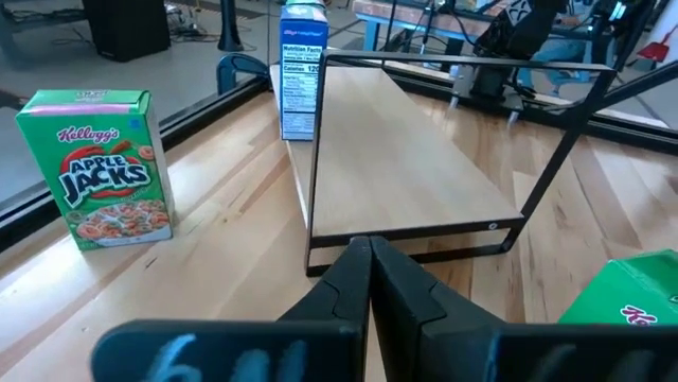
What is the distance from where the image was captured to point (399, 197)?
0.314 m

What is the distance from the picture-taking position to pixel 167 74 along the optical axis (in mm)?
2918

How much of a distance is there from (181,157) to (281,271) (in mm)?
210

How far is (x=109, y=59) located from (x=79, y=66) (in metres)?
0.254

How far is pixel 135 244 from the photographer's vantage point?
0.293 metres

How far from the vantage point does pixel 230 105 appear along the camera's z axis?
513 millimetres

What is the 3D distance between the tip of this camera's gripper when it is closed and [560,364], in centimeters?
7.4

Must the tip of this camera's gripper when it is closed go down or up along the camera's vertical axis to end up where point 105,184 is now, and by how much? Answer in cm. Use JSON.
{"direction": "up", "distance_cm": 2.6}

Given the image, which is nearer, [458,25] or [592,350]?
[592,350]

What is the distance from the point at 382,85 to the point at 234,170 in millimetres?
285

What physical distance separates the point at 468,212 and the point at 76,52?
394.3 cm

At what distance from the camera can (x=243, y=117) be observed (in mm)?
505

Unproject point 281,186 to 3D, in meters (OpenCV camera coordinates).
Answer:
(-0.067, -0.009, 0.384)

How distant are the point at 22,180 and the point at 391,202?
206.9 centimetres

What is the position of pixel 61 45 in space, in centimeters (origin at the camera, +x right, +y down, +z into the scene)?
(-262.7, -139.9, 319.5)

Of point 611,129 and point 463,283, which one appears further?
point 611,129

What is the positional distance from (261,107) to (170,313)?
1.202 ft

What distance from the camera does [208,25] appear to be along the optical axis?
13.373 ft

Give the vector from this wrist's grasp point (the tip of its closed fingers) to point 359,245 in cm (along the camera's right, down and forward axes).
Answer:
(-0.5, -0.4, -1.2)

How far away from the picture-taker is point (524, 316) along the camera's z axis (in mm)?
279

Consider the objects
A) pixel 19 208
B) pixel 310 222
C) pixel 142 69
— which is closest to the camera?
pixel 310 222

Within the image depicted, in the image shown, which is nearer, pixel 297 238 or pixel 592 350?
pixel 592 350

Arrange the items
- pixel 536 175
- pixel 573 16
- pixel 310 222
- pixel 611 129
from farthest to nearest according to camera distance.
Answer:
pixel 573 16 > pixel 611 129 > pixel 536 175 > pixel 310 222

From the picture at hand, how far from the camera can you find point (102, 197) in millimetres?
259

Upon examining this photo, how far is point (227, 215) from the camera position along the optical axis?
1.103 feet

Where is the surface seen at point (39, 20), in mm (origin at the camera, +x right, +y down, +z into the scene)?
(-2717, -1560, 3069)

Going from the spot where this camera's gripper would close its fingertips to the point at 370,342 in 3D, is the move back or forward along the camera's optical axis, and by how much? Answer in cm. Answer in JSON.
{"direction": "forward", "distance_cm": 13.7}
